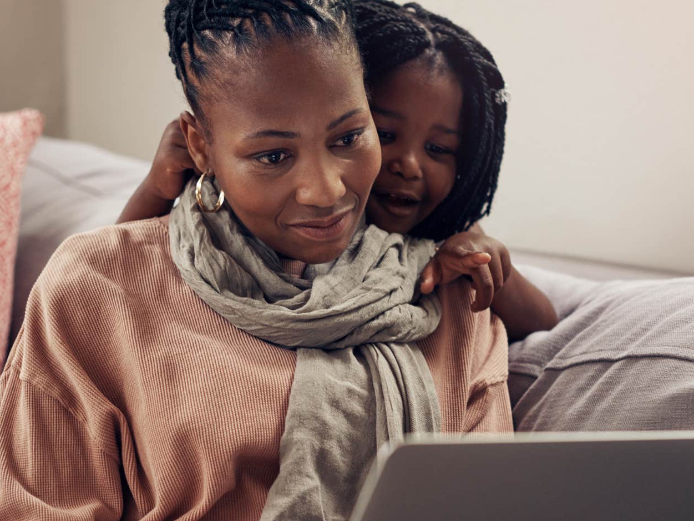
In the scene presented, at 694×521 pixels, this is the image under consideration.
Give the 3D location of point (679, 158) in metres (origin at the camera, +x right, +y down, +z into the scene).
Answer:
(0.49, -0.15, 1.34)

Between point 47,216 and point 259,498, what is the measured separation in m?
1.01

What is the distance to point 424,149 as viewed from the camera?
1.10m

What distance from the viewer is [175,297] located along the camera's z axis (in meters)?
0.97

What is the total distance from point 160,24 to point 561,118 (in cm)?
118

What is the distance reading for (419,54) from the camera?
109 cm

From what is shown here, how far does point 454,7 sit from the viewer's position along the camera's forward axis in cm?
160

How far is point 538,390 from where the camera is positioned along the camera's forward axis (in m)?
1.08

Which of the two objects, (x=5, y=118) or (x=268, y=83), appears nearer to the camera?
(x=268, y=83)

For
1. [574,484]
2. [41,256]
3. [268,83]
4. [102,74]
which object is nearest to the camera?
[574,484]

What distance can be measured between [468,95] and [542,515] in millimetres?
602

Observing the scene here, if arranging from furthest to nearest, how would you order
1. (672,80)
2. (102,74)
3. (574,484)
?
(102,74), (672,80), (574,484)

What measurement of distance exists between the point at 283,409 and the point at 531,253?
0.74 m

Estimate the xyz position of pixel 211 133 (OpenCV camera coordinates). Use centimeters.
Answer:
(-14, -13, 95)

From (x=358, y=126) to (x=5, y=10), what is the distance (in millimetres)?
2060

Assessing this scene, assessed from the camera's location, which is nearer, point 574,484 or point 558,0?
point 574,484

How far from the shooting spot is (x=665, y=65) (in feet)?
4.39

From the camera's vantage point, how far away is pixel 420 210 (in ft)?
3.70

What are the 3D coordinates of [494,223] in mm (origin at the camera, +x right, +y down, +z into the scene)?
(262, -67, 1632)

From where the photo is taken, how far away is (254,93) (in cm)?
89

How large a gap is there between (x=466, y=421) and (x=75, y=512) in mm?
420

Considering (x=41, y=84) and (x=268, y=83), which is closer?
(x=268, y=83)

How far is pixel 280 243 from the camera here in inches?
38.7
